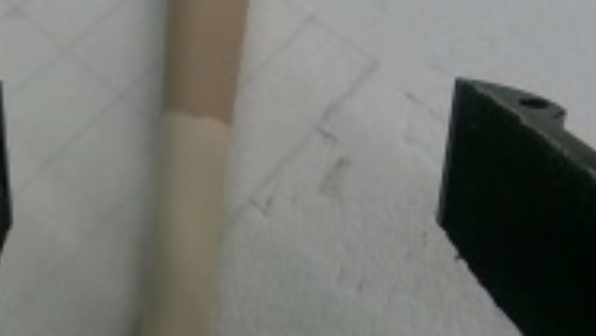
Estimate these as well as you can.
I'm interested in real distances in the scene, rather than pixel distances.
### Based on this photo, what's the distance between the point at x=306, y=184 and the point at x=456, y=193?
0.055 m.

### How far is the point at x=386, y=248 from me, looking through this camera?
0.153 m.

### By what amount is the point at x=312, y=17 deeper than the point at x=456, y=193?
0.070 m.

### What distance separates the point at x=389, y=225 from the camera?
0.155 m.

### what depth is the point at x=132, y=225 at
0.147 m.

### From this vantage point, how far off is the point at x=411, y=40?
0.177 m.

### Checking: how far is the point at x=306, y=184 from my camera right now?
0.157 m.

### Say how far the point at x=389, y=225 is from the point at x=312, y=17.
0.056 m.

